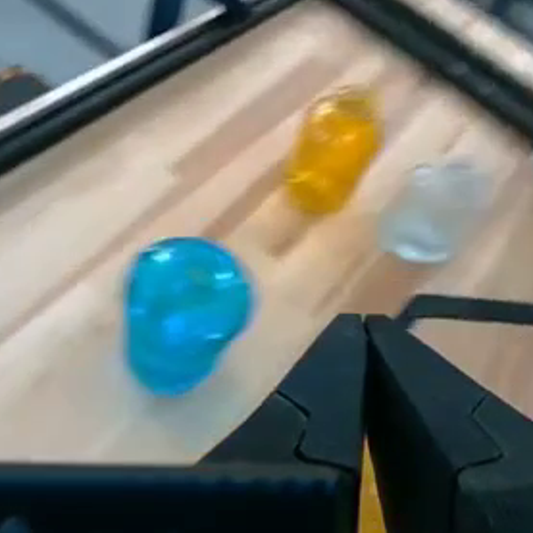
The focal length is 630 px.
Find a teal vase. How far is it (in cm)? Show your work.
Position in the image: (181, 310)
Edge pixels: (124, 316), (251, 316)
Size in the image = 251 - 124 = 127 px
Physical size: about 6.7 cm
Depth = focal length * physical size / size in the image = 630 * 6.7 / 127 = 33.2 cm
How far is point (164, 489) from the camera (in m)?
0.03
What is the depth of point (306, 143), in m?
0.48
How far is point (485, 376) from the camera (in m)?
0.47
